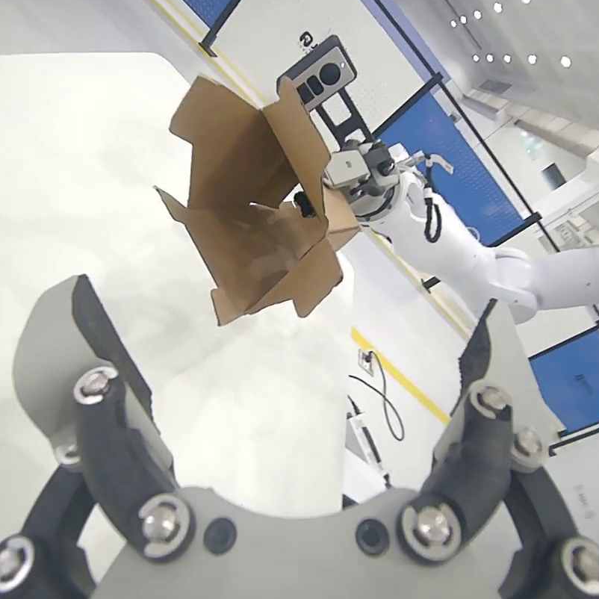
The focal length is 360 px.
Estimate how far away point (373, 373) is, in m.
1.934
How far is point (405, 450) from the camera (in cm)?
174.0
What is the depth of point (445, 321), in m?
3.596
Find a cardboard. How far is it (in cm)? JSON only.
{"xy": [264, 255], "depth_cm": 28.5}
